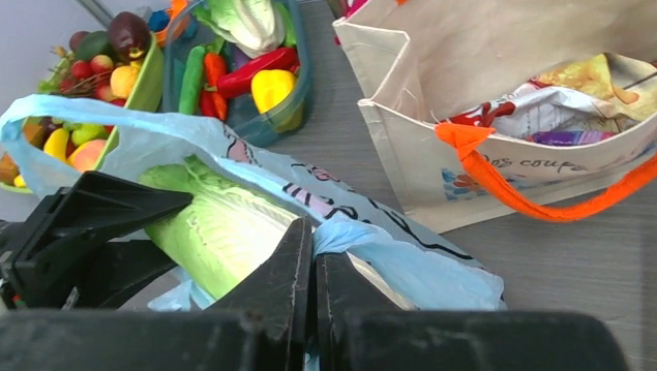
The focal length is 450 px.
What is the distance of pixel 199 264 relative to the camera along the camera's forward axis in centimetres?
30.9

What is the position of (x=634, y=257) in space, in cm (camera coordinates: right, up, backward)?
(30.4, -7.2, -44.2)

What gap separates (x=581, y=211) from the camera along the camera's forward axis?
0.39 m

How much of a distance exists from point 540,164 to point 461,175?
84mm

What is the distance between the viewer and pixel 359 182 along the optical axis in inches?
23.86

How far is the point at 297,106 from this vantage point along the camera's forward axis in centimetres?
66.9

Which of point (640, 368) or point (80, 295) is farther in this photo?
point (640, 368)

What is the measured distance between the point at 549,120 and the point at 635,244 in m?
0.15

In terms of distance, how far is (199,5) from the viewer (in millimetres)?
776

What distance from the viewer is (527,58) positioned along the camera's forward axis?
19.96 inches

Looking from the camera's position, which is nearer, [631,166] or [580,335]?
[580,335]

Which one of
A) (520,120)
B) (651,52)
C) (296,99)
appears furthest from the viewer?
(296,99)

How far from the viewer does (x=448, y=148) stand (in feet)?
1.19

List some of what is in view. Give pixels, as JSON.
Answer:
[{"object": "blue plastic bag", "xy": [411, 273]}]

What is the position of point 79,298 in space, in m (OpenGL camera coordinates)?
(-0.184, -0.083, -0.326)

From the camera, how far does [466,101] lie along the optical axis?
1.765ft

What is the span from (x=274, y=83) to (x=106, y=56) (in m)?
0.38

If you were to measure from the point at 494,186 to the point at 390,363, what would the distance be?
34.0 centimetres
